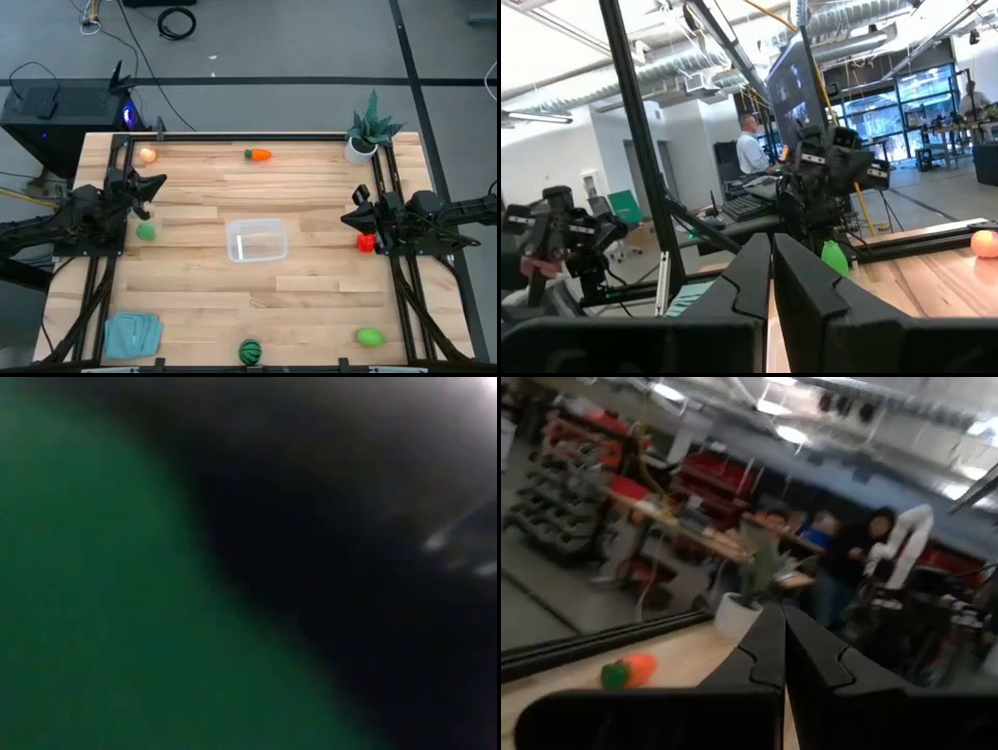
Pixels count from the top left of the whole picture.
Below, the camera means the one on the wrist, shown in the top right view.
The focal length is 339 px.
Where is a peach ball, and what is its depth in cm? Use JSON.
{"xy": [987, 243], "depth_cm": 61.5}
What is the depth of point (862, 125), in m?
5.330
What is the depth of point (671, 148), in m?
5.491
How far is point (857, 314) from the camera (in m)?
0.059
